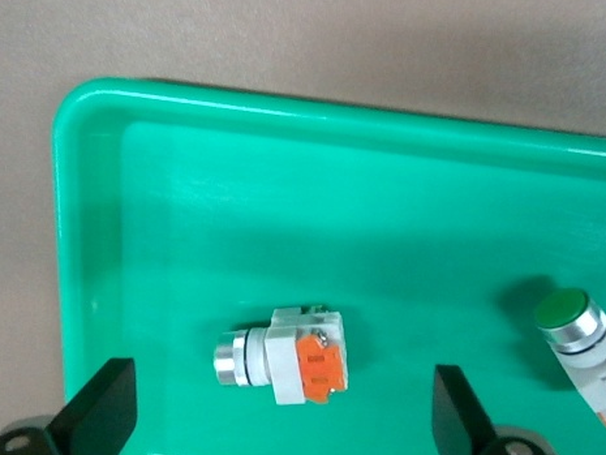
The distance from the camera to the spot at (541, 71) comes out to 21 centimetres.
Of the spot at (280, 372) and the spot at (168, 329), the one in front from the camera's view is the spot at (280, 372).
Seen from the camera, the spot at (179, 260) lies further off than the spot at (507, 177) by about 4 centimetres.
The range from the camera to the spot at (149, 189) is 25 centimetres.
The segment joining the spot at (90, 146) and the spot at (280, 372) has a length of 13 centimetres.
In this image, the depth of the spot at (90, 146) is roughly 22 centimetres.
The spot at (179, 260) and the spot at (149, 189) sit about 4 centimetres from each other.
